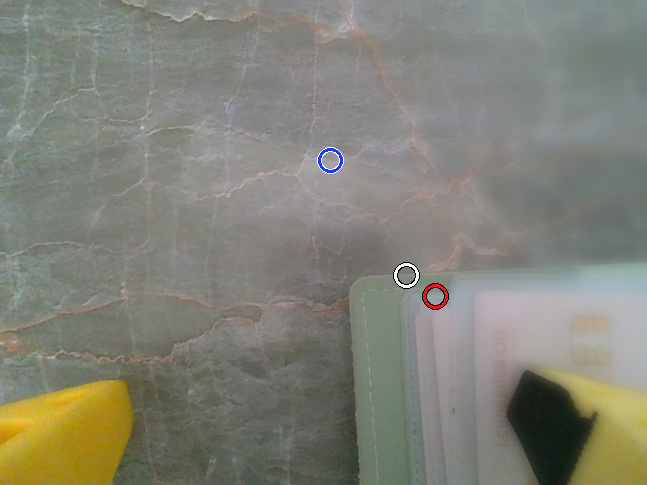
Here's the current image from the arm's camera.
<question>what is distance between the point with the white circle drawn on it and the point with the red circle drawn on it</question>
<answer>approx. 0.9 cm</answer>
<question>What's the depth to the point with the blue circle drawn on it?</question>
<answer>approx. 10.5 cm</answer>
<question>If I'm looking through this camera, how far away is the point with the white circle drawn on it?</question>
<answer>approx. 10.3 cm</answer>
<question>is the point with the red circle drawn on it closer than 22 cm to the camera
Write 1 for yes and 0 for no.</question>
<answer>1</answer>
